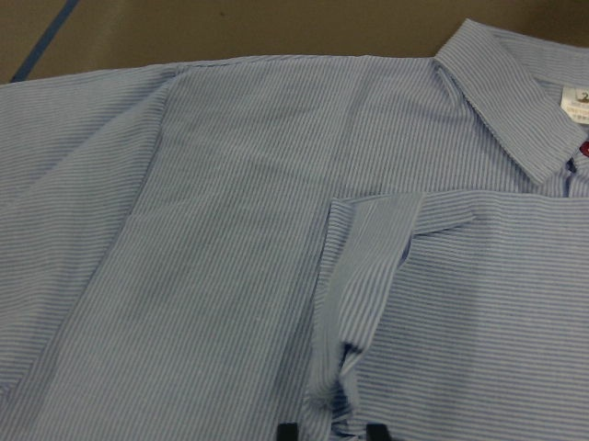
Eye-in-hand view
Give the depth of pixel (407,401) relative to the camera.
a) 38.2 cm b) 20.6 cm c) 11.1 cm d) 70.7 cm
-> b
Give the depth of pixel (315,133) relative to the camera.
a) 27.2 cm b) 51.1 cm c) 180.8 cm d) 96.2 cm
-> a
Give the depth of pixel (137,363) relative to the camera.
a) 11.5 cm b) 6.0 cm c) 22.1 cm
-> c
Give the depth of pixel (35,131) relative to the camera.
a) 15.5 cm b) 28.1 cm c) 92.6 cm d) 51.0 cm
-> b
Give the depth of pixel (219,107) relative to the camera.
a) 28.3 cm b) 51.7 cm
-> a
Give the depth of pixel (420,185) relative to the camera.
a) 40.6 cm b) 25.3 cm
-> b
